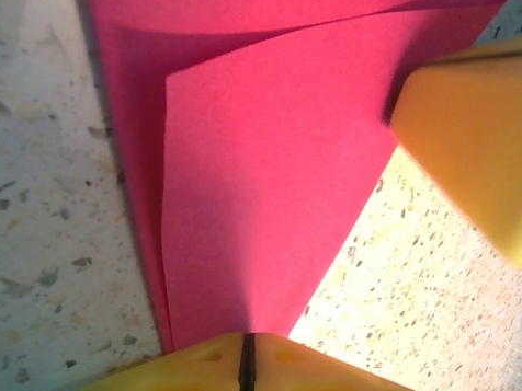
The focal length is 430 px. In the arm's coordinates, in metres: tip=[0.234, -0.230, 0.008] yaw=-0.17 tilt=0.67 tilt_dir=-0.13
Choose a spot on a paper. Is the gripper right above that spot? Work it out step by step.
Paper: at (257, 55)
Going straight down, the gripper lands at: (242, 348)
Error right in the picture: about 0.002 m
Error up in the picture: about 0.062 m
Picture right, in the arm's axes = (cos(yaw), sin(yaw)) = (cos(-0.17), sin(-0.17)) = (0.986, -0.169)
Picture up, in the arm's axes = (-sin(yaw), cos(yaw)) = (0.169, 0.986)
Move = error right * picture right + error up * picture up = 0.002 * (0.986, -0.169) + 0.062 * (0.169, 0.986) = (0.012, 0.061) m
Goal = tip + move = (0.234, -0.230) + (0.012, 0.061) = (0.246, -0.169) m
Distance to move = sqrt(0.012^2 + 0.061^2) = 0.062 m
Lined up (within 0.02 m)? 0.062 >= 0.02, so no
